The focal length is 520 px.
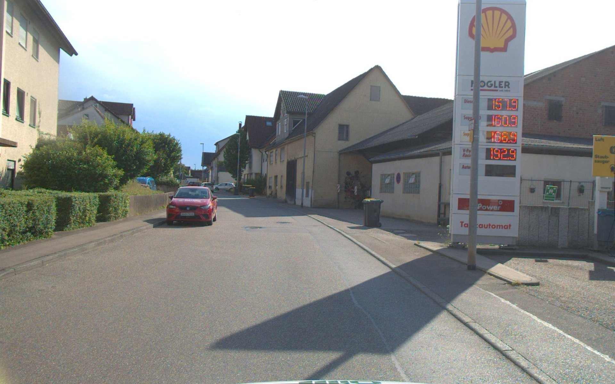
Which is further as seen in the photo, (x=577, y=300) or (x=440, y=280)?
(x=440, y=280)

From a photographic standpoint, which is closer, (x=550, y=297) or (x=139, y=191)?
(x=550, y=297)

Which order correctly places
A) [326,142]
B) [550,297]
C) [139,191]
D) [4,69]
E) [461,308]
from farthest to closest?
[326,142], [139,191], [4,69], [550,297], [461,308]

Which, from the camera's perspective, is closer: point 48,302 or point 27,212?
point 48,302

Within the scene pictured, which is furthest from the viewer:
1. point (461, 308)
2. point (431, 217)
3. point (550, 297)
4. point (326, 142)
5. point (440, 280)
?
point (326, 142)

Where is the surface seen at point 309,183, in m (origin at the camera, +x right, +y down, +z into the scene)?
(-0.22, -0.39, 41.79)

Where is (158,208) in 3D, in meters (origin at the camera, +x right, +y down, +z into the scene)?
(-8.23, 0.98, 27.57)

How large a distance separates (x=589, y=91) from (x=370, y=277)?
28.3 meters

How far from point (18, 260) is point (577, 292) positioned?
9487 mm

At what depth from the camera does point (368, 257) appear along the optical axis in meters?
11.4

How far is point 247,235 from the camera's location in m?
16.5

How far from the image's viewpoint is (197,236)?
52.4ft

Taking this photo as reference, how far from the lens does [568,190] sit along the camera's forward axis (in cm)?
2050

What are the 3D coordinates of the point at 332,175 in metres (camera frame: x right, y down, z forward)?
(1.59, -1.03, 40.68)

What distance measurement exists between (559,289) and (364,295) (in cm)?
302

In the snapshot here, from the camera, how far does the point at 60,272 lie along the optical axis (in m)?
9.09

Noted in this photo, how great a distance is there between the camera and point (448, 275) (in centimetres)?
883

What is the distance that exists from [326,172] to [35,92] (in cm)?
2279

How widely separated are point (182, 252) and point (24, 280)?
3.95 meters

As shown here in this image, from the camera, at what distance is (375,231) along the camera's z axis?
61.0 ft

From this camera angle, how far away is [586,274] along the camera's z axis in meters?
9.73

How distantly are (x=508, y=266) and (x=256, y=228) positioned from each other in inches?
450

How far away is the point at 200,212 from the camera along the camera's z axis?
19.5 metres
